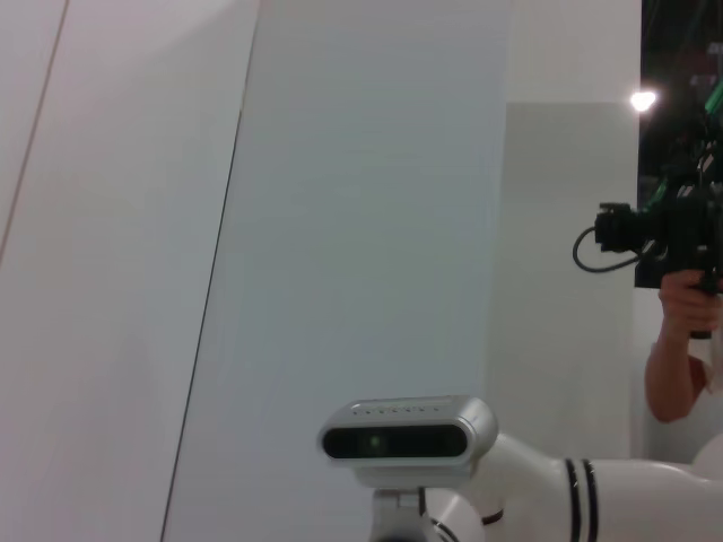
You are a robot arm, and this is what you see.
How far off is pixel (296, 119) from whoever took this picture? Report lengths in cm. 103.3 centimetres or so.
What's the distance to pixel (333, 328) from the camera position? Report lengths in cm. Roughly 93.4 centimetres.
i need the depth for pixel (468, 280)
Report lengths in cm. Roughly 94.7 centimetres from the viewpoint.
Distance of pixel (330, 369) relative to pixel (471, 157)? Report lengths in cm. That's roughly 37.2 centimetres.
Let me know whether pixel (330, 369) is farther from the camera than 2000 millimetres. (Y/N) N
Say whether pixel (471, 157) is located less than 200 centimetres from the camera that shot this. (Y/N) Y
